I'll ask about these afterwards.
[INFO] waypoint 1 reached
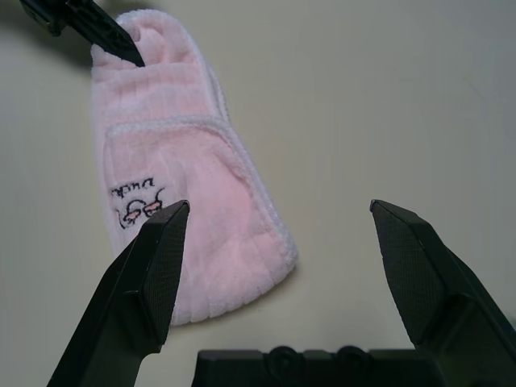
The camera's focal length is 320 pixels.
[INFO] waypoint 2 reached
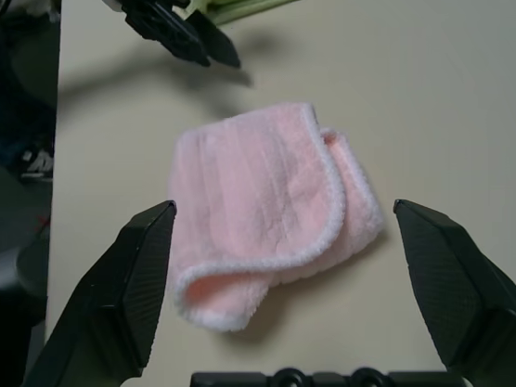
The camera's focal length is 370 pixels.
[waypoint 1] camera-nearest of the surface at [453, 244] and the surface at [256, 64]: surface at [453, 244]
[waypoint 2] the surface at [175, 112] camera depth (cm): 37
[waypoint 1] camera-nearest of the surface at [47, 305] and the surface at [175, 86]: surface at [47, 305]
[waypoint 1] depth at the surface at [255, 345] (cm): 24
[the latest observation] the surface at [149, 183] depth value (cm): 33
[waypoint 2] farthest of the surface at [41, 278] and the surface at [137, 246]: surface at [41, 278]
